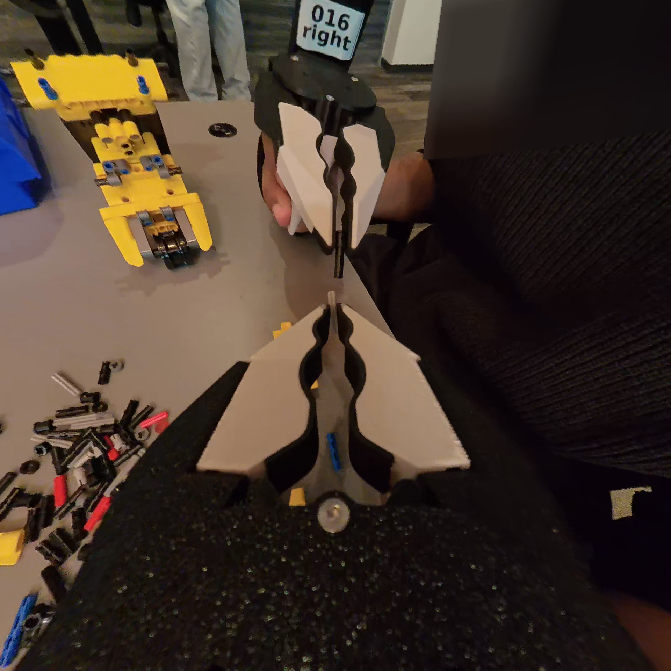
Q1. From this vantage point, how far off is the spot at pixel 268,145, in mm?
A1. Around 192 mm.

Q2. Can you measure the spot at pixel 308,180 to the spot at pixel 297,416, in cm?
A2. About 13 cm apart.

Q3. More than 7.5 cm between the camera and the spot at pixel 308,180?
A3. yes

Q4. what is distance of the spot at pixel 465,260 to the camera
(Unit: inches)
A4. About 11 in.

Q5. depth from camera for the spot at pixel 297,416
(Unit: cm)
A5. Roughly 8 cm from the viewpoint.

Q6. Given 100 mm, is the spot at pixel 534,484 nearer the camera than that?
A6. yes

